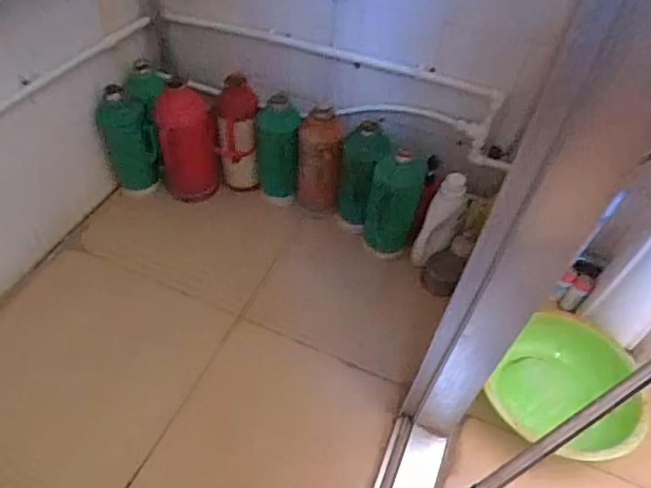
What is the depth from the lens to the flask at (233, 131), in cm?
147.0
